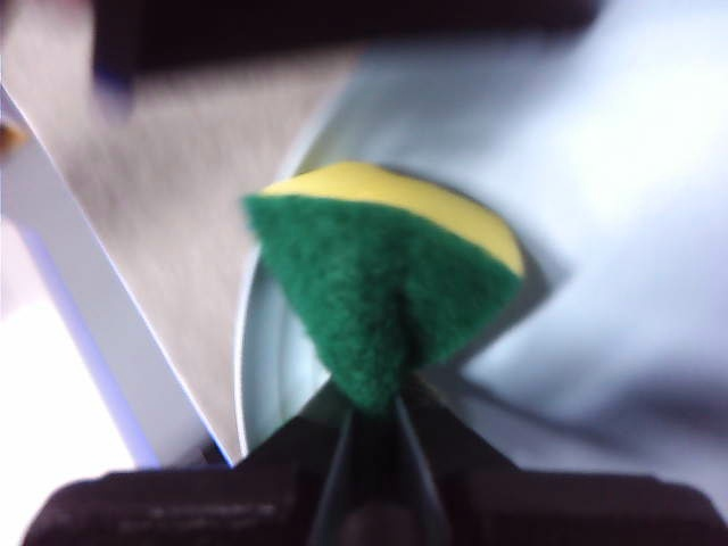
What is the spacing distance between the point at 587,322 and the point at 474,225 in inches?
1.73

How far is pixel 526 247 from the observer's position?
15.0cm

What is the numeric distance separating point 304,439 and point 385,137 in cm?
10.1

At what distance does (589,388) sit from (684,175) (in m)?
0.066

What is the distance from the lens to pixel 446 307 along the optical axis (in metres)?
0.129

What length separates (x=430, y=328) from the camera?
127 millimetres

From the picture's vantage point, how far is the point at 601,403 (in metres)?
0.154

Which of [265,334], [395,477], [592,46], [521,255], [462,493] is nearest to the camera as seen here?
[462,493]

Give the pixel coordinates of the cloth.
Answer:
[388, 273]

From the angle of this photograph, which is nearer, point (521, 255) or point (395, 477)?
point (395, 477)

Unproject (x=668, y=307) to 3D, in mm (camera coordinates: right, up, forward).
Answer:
(79, -10, 138)

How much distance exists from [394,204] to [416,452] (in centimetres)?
7.1

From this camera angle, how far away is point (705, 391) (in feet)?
0.458

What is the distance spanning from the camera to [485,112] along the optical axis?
0.477 feet

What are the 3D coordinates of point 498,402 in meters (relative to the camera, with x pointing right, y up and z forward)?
(0.041, -0.043, 0.169)

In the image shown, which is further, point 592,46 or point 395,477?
point 592,46

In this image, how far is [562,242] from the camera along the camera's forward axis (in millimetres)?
146

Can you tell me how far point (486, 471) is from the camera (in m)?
0.059
